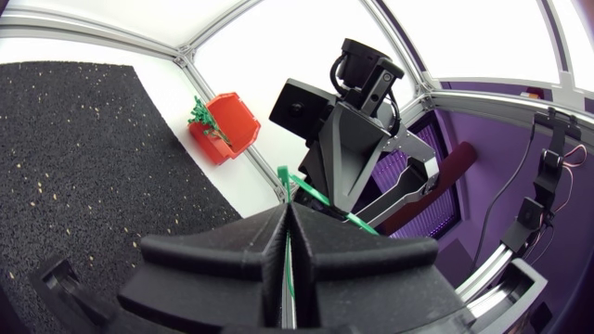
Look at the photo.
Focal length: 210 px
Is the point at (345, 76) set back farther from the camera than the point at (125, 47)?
no
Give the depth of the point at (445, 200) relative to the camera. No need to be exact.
114 inches
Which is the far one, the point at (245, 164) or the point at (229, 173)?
the point at (245, 164)
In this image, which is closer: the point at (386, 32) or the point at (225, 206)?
the point at (225, 206)
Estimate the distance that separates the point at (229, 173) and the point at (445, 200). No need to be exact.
151 inches
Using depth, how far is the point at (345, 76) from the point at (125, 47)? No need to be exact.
21 inches
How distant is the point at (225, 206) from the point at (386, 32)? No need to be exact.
33 inches
